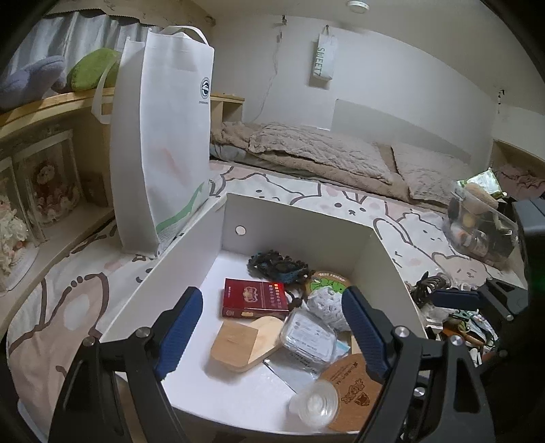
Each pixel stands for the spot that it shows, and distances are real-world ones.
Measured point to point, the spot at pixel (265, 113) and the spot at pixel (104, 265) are 1.217 meters apart.
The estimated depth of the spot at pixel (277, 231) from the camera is 0.361 meters.
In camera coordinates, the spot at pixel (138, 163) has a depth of 0.245 meters.
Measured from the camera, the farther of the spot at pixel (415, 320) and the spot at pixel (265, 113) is the spot at pixel (265, 113).
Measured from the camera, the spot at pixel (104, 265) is 0.272 meters away.
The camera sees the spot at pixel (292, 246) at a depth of 0.369 meters.
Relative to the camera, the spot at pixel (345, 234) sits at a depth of 0.343 meters.
